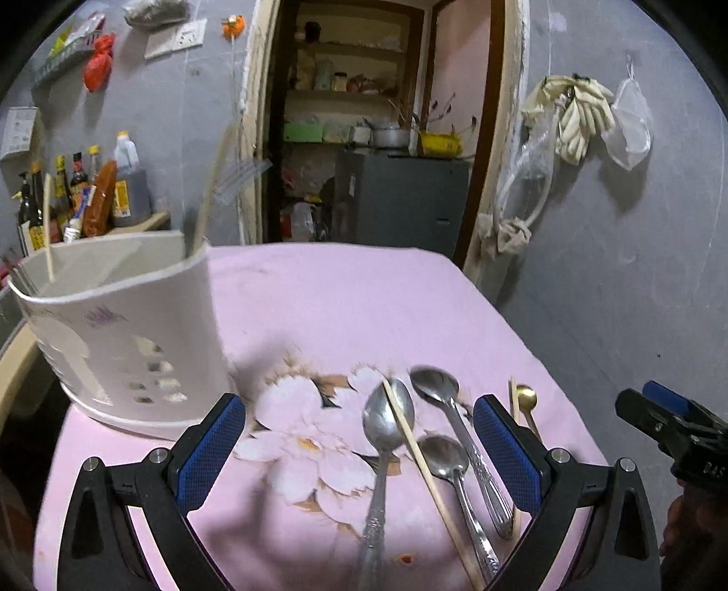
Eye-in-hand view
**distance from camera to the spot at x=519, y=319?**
83.7 centimeters.

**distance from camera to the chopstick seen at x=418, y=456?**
16.8 centimeters.

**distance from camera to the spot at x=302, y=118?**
152.8 centimeters.

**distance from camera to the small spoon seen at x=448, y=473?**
15.9 centimeters.

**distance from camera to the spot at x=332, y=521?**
12.9 centimeters.

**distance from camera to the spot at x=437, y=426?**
19.6 centimeters.

